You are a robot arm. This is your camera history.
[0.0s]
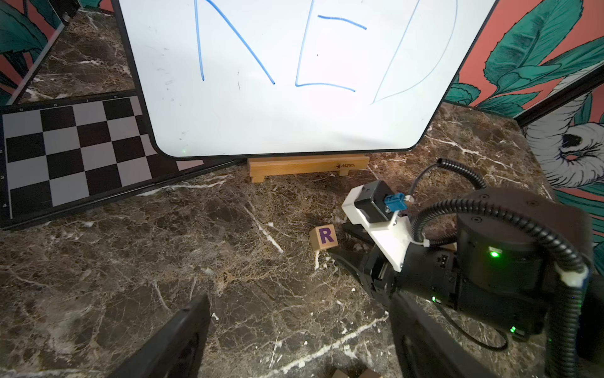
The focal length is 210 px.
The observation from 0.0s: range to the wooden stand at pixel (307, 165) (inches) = 12.0
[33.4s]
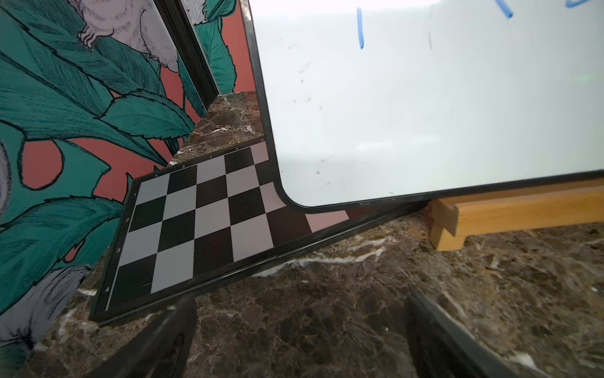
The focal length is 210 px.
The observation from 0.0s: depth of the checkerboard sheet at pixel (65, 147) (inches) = 9.9
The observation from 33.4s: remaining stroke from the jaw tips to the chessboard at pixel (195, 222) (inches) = 3.6
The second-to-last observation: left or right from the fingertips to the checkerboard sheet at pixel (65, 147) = left
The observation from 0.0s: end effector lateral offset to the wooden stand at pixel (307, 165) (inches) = 0.6 right
